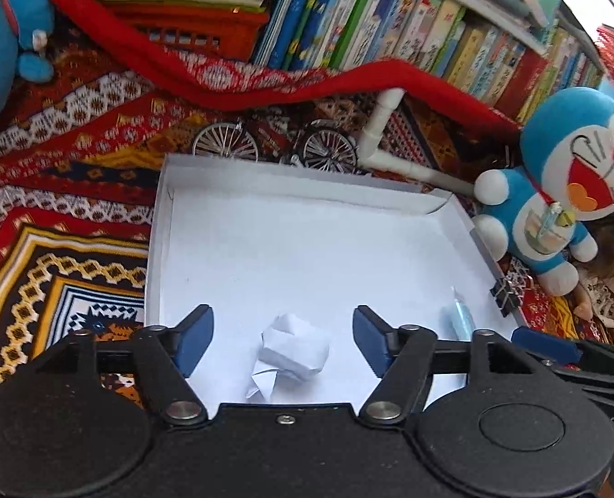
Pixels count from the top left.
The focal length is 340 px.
the spot at 179,256 z-depth - 22.4 cm
less depth (the spot at 78,350 vs the spot at 246,9) - The spot at 78,350
estimated 3D distance, the spot at 249,339 to the spot at 179,256 - 7.6 cm
line length the spot at 78,350 to the spot at 39,23 - 28.2 cm
range the spot at 466,215 to the spot at 367,446 - 33.5 cm
the spot at 39,23 camera depth - 16.9 cm
estimated depth of the spot at 367,446 - 5.3 cm
